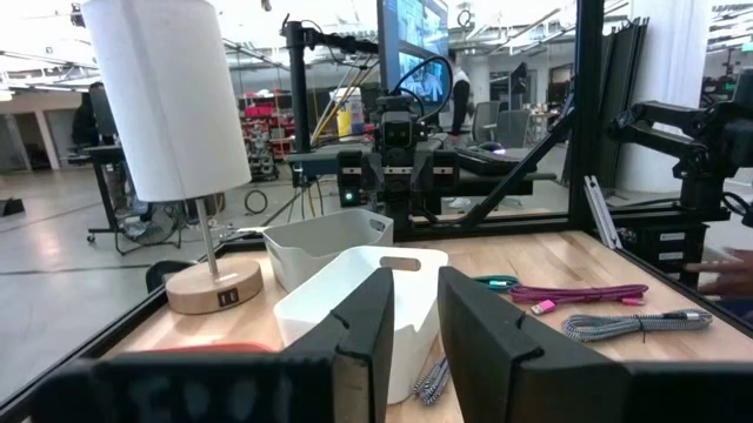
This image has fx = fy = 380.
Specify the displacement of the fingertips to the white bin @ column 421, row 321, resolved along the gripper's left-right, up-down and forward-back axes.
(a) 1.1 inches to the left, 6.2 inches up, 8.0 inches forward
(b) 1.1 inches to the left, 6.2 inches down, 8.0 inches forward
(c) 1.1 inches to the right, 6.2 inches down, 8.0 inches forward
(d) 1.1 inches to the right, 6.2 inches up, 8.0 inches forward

c

